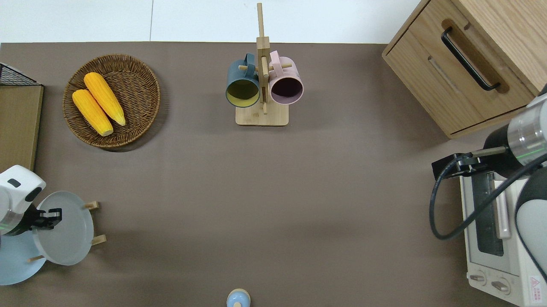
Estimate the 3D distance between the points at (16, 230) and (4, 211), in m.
0.083
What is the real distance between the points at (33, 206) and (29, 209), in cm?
2.1
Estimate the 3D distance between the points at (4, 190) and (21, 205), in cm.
3.6
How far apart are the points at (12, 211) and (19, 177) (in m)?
0.066
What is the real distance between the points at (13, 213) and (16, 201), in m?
0.022
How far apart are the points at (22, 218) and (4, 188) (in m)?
0.071
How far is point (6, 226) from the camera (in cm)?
51.9
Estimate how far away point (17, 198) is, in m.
0.525
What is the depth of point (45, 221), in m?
0.668
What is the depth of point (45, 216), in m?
0.624
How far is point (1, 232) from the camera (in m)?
0.524
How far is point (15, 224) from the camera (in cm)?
53.6
